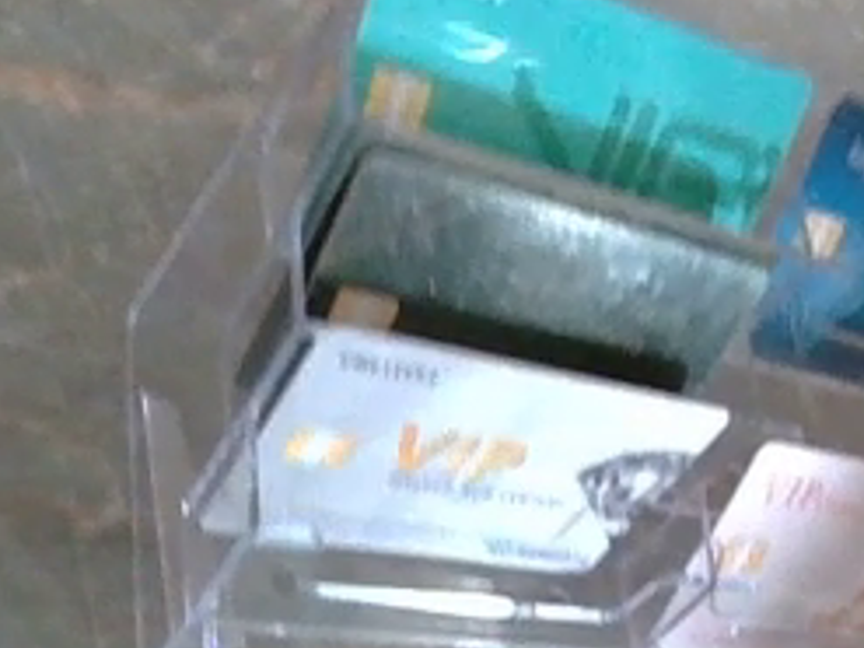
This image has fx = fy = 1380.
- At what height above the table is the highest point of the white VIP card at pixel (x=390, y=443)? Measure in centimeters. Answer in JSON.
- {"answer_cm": 7.3}
